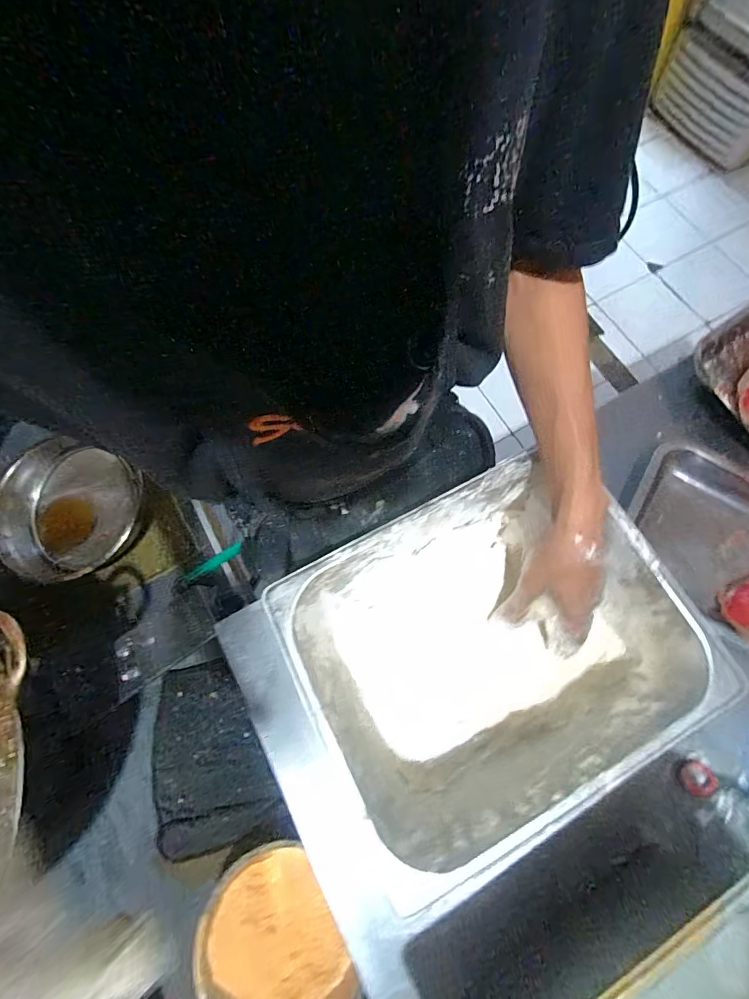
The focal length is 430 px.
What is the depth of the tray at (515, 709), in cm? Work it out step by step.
Edge pixels: (338, 753), (649, 551)
Actual size ≈ 36.9 cm
Size in the image = √((649 - 338)² + (753 - 551)²) = 371 px
Depth = focal length × actual size / size in the image = 430 × 36.9 / 371 = 42.8 cm
